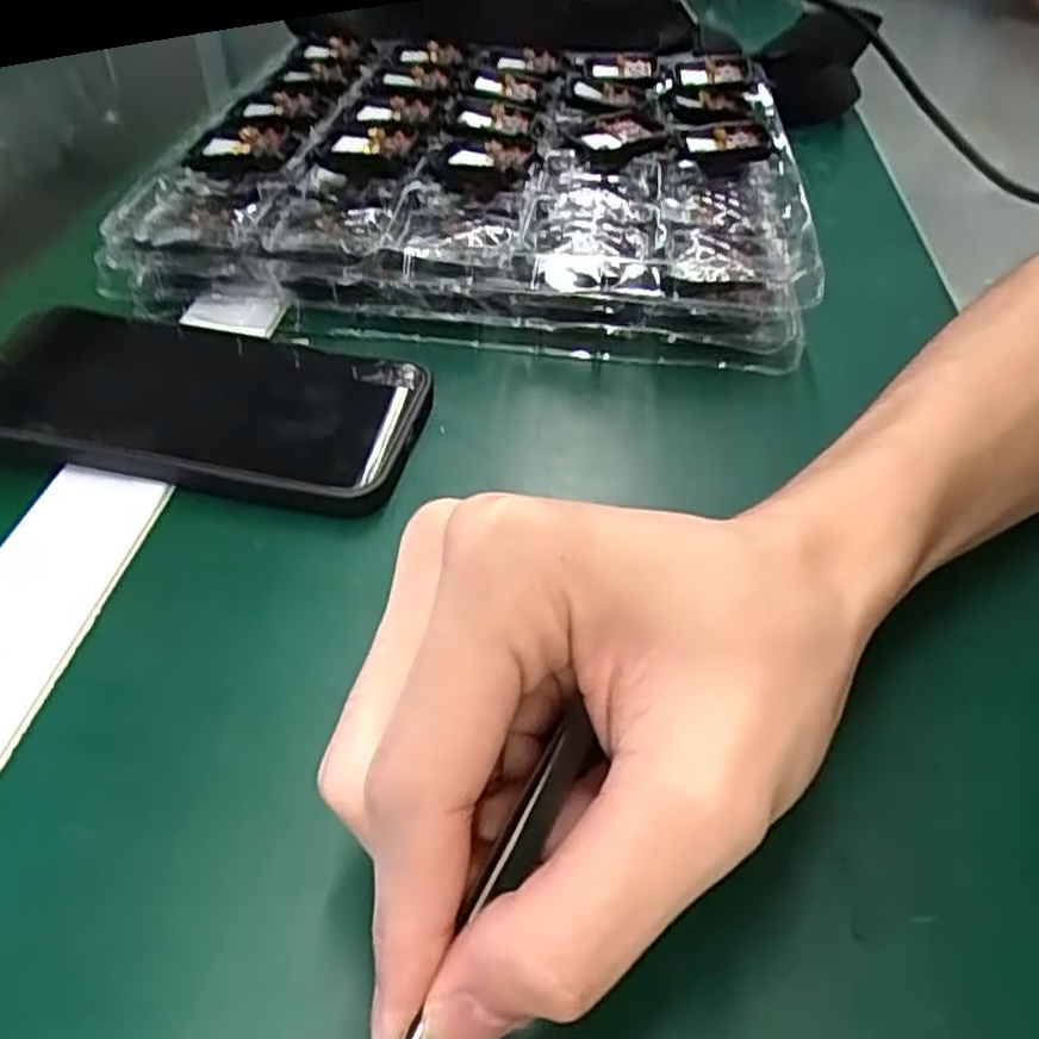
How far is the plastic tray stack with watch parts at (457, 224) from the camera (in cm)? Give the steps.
Edges: (104, 215), (822, 270)
True size ~ 36.3 cm
Size in the image = sqrt((822 - 104)**2 + (270 - 215)**2) = 720 px
Focal length ~ 850 px
Distance = focal length * true size / size in the image = 850 * 36.3 / 720 = 42.9 cm
